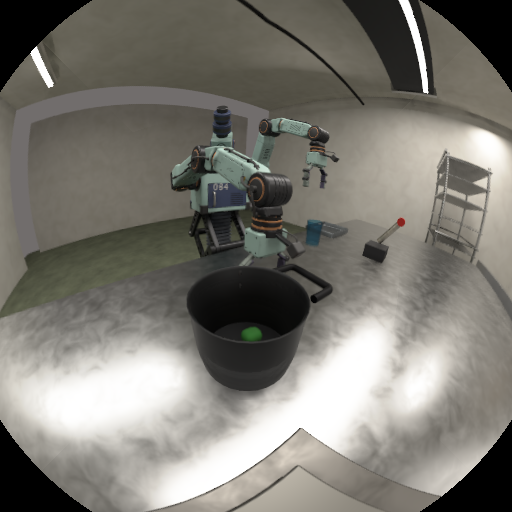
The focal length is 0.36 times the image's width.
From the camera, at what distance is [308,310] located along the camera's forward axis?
0.819ft

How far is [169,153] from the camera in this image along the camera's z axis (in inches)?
165.11

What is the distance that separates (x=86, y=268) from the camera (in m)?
2.10

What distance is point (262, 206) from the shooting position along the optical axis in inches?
13.24

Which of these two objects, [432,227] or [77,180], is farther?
[77,180]

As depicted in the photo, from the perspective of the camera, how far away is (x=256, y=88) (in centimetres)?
296.8

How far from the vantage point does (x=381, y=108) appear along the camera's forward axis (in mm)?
2269

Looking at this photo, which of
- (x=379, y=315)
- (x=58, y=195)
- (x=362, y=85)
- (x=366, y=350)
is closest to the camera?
(x=366, y=350)

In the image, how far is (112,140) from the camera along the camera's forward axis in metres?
2.97

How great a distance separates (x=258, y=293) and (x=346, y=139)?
435.4cm

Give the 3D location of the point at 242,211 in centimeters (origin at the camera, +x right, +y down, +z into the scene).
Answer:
(-47.5, -156.5, 630.4)

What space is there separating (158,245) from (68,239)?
3118 millimetres

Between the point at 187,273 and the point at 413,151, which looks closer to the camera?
the point at 187,273

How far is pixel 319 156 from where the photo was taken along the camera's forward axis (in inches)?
23.88

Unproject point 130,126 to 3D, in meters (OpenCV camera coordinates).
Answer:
(-3.272, -3.376, 3.123)

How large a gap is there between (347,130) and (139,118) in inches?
204.58

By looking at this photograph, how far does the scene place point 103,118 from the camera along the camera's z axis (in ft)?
8.22

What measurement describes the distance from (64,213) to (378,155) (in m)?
7.45

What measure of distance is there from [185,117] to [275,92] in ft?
8.73

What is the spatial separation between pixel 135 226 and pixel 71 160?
2.72 meters

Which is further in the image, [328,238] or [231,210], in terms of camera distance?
[328,238]

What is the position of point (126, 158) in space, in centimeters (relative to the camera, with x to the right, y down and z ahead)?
(-337.1, -253.8, 345.3)

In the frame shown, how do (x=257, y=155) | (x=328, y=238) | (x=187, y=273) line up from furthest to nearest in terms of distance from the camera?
(x=328, y=238), (x=257, y=155), (x=187, y=273)
